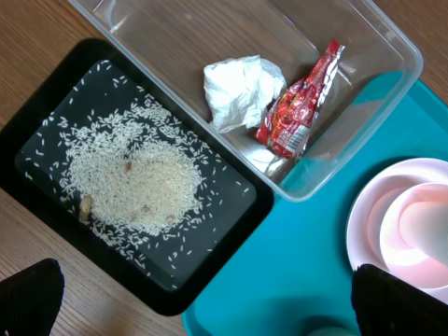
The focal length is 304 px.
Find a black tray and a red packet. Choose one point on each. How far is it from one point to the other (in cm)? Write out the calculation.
Black tray: pixel (13, 140), depth ≈ 33.2 cm
Red packet: pixel (301, 104), depth ≈ 31.6 cm
Difference across the image ≈ 31.5 cm
Depth difference = 33.2 - 31.6 = 1.6 cm
Straight-line distance = √(difference across the image² + depth difference²) = √(31.5² + 1.6²) = 31.5 cm
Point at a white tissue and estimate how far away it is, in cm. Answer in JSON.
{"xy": [236, 89], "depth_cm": 31.2}
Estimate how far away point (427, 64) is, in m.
0.375
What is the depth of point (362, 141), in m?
0.274
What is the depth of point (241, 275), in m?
0.369
